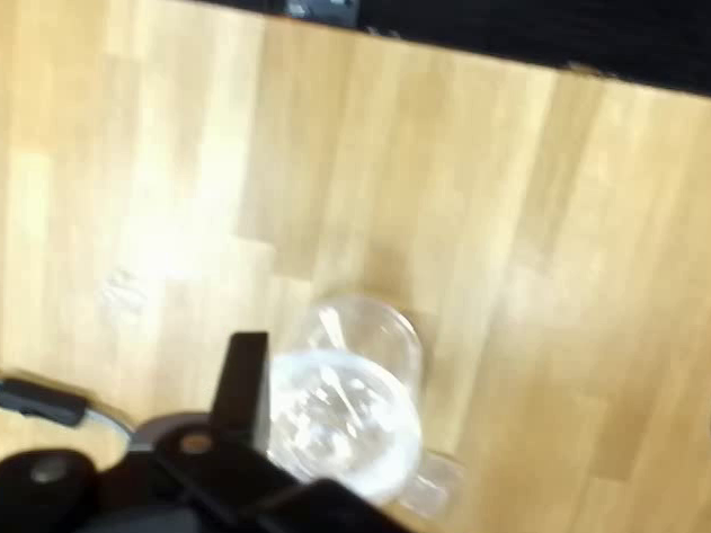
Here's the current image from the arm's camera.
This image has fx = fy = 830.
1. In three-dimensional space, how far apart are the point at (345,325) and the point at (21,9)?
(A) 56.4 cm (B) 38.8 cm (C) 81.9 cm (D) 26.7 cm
D
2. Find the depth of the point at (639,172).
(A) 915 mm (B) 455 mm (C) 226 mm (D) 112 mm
B
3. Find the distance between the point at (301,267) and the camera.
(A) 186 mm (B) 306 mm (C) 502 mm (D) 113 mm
C
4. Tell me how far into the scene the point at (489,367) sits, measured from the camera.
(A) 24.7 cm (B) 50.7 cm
B
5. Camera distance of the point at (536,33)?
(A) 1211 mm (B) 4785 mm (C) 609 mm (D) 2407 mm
A
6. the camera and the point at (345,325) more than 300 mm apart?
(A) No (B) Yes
B
